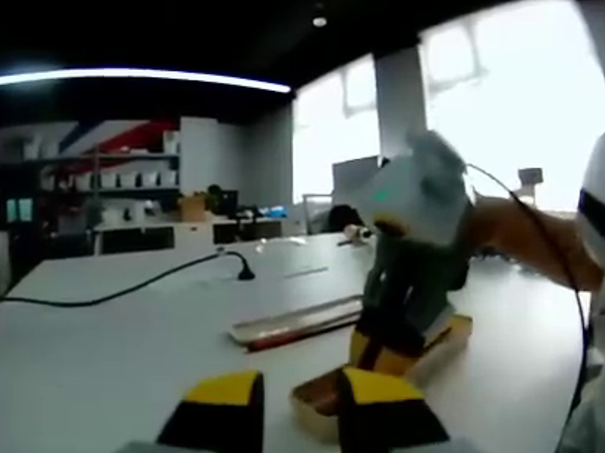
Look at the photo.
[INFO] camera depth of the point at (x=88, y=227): 397 cm
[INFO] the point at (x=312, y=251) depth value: 102 cm
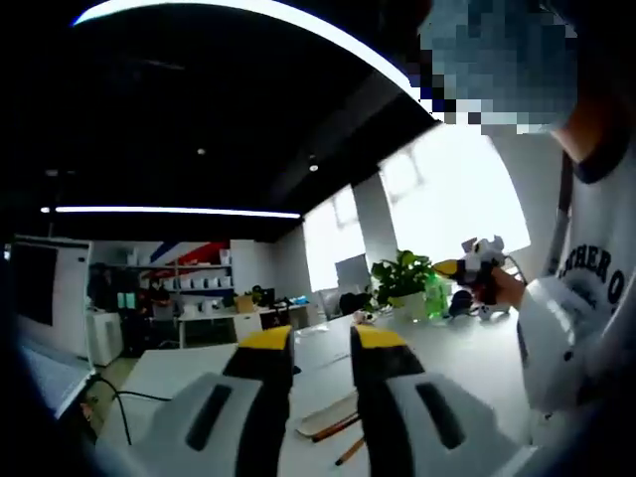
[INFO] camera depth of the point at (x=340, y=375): 46 cm
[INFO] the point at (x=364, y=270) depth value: 292 cm
